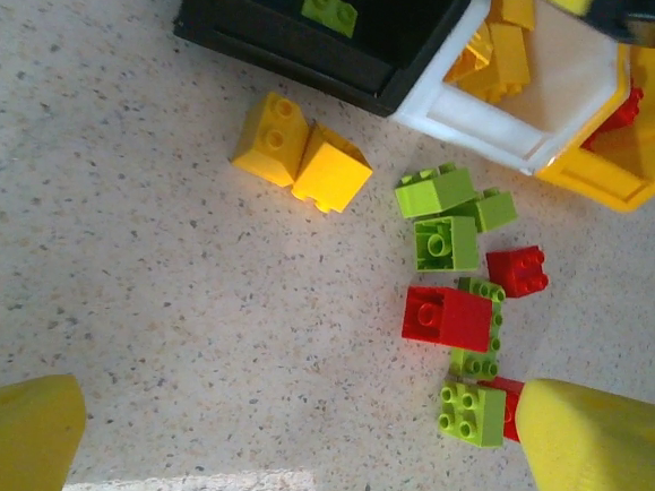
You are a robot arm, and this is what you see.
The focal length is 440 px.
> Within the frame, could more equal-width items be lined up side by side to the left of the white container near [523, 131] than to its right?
yes
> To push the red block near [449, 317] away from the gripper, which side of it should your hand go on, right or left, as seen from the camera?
left
